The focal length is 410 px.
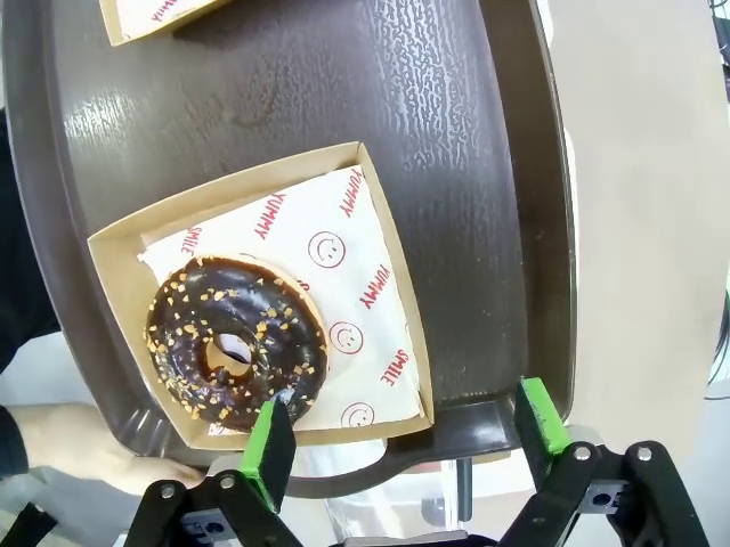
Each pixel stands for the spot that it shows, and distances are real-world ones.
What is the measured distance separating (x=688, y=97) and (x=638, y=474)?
0.45 meters

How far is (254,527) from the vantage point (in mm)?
78

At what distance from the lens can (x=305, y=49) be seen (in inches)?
7.69

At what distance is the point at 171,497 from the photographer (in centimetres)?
8.7

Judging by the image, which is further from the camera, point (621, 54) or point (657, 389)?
point (657, 389)

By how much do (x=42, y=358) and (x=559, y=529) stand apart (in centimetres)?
251.0

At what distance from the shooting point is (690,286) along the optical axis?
38.7cm

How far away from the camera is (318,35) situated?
193 mm

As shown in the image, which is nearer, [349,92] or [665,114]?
[349,92]

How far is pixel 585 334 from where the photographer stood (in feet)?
1.38

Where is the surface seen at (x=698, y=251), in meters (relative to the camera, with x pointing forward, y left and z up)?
(0.373, -0.394, 0.033)

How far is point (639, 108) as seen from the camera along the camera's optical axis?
1.094 ft

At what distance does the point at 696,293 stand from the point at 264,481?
1.709 feet

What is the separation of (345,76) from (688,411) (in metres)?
0.61

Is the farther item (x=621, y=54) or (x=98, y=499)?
(x=98, y=499)

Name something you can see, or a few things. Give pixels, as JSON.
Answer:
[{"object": "chocolate donut", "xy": [236, 343]}]

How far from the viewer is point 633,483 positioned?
77 millimetres

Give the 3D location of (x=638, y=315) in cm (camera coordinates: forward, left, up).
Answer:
(40.6, -31.8, -4.2)
